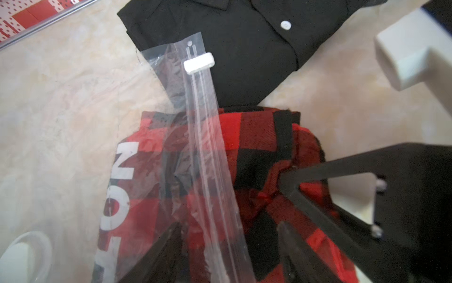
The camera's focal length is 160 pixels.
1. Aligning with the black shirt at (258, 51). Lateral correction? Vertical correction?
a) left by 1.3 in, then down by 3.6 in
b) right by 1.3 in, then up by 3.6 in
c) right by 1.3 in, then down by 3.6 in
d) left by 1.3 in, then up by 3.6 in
b
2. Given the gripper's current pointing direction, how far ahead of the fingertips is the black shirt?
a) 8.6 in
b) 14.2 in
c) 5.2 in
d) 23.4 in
c
